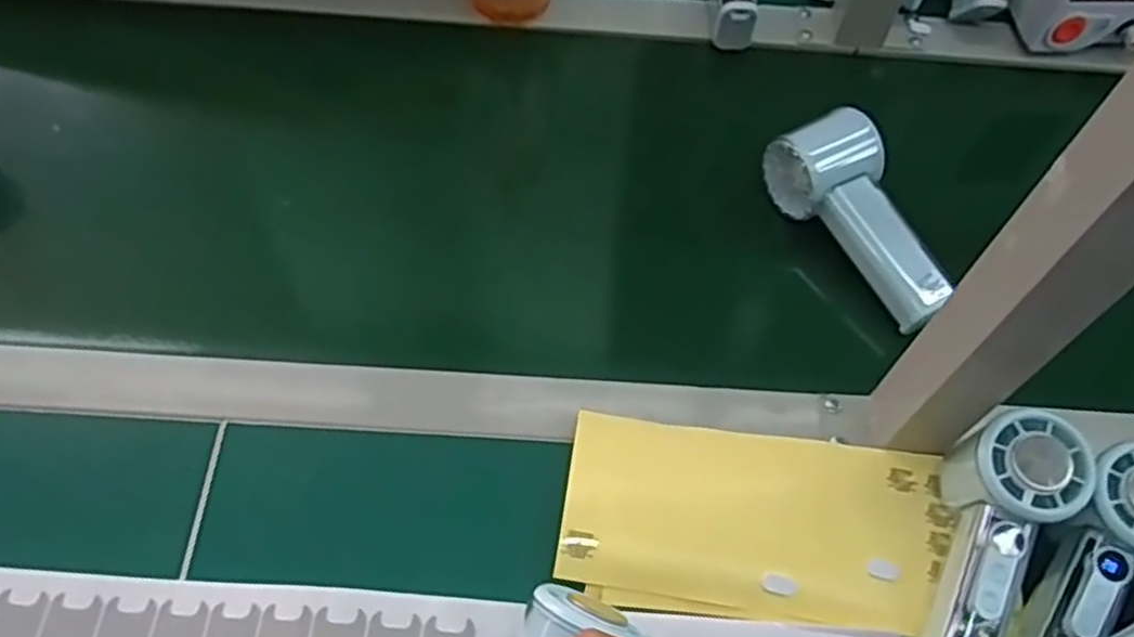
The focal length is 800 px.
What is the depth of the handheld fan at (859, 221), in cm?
51.0
